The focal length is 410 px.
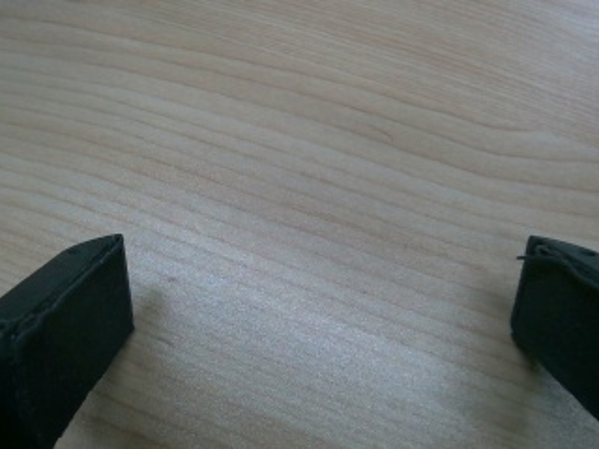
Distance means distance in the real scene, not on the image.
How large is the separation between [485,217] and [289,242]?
0.175ft

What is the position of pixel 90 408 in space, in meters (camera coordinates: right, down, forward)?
(-0.046, 0.040, 0.087)

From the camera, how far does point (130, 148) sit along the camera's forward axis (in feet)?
0.388

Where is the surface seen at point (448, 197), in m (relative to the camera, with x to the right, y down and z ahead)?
(0.041, -0.007, 0.113)

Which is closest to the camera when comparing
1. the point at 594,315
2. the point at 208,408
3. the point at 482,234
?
the point at 594,315

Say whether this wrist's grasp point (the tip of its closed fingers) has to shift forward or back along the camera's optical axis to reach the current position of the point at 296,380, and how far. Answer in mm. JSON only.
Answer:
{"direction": "back", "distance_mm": 22}

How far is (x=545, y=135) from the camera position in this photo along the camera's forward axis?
0.124 metres

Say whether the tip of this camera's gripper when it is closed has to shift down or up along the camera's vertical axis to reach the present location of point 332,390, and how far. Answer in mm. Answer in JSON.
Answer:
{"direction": "down", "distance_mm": 30}

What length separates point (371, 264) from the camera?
104 millimetres

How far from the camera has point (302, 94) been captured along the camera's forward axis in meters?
0.129

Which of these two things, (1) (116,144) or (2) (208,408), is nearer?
(2) (208,408)

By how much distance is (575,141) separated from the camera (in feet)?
0.404

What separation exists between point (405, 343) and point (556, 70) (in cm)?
10.7

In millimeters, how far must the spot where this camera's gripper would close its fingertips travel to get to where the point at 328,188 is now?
17

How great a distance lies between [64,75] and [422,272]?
12.7 centimetres

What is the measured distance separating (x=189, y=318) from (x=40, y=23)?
12.5cm

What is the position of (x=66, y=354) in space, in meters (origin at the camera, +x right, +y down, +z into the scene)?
(-0.036, 0.020, 0.061)

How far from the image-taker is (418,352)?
0.311 ft

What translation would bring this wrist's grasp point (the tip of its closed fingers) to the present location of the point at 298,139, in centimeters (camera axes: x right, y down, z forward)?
(-0.5, -3.2, 0.9)

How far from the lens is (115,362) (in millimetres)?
91

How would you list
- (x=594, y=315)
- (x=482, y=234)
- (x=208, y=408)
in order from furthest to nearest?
1. (x=482, y=234)
2. (x=208, y=408)
3. (x=594, y=315)

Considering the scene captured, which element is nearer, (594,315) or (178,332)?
(594,315)

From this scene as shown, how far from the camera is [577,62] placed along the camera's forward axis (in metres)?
0.138

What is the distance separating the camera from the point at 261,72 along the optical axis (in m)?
0.133

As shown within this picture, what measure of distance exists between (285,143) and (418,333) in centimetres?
6.4

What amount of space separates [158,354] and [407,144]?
0.088 metres

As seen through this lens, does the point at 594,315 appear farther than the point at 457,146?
No
